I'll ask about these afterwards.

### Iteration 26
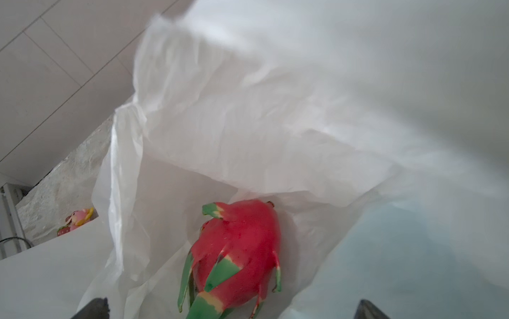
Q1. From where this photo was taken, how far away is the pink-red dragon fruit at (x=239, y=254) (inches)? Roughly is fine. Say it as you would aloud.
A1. Nine inches.

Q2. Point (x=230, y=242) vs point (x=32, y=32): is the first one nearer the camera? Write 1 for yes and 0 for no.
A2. 1

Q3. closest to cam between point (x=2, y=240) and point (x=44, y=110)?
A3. Point (x=2, y=240).


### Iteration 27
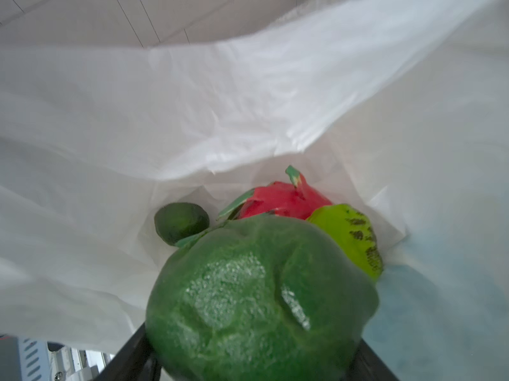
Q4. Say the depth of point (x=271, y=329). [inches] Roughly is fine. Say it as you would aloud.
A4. Two inches.

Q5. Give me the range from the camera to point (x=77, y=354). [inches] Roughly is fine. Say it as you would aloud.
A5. Eleven inches.

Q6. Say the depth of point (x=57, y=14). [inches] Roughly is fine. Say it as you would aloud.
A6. Fifteen inches.

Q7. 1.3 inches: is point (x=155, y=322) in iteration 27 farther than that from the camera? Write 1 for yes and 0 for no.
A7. 1

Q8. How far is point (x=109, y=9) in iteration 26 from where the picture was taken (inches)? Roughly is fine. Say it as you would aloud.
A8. Nineteen inches.

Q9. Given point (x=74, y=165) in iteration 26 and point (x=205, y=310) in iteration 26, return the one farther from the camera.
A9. Point (x=74, y=165) in iteration 26.

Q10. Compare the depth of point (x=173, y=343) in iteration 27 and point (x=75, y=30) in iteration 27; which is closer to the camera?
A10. Point (x=173, y=343) in iteration 27.

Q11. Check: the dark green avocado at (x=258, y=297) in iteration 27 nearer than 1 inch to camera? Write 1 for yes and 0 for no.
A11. 0

